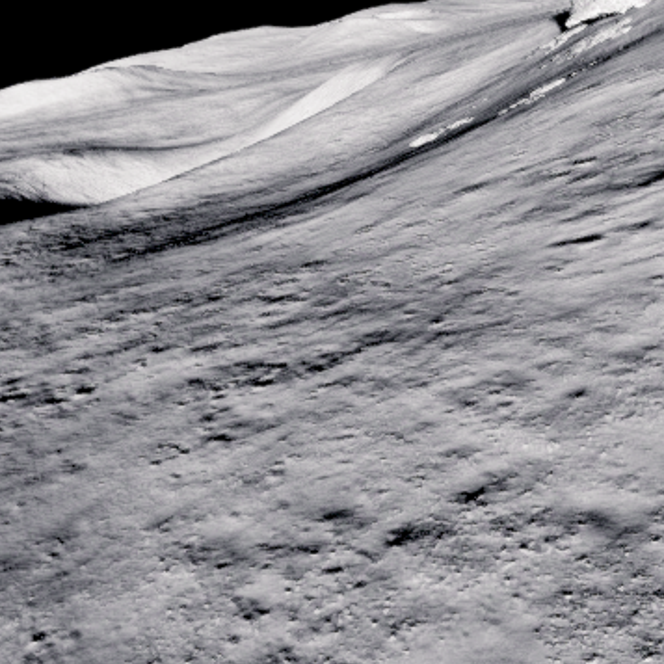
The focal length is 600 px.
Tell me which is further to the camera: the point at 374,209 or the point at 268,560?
the point at 374,209

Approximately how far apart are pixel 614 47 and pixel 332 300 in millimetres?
30774

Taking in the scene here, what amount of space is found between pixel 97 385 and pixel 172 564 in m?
9.50

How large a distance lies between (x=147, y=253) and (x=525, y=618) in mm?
33683

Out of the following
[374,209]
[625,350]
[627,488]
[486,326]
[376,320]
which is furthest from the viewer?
[374,209]

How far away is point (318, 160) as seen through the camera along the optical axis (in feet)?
187

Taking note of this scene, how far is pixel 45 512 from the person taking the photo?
1295cm

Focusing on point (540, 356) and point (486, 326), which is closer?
point (540, 356)

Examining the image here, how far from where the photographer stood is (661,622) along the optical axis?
6.44 metres

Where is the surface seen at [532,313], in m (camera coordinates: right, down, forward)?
(4.53, -0.43, 13.01)

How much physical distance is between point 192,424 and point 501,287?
8.18 metres

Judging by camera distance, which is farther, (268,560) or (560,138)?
(560,138)

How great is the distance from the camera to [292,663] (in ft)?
25.4

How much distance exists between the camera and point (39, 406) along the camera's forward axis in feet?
60.1

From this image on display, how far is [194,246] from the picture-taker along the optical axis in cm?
3419

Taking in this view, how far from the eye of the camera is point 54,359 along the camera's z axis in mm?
22045

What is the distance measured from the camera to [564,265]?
1427cm

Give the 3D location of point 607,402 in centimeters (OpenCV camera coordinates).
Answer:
(467, 118, 974)

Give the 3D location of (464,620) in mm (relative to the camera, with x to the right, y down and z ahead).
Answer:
(1670, 3586, 7358)

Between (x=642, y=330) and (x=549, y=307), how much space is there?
2279 millimetres

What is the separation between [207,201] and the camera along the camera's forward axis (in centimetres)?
5480

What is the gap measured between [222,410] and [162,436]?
147cm

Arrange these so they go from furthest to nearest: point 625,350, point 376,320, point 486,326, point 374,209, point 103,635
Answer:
point 374,209
point 376,320
point 486,326
point 625,350
point 103,635
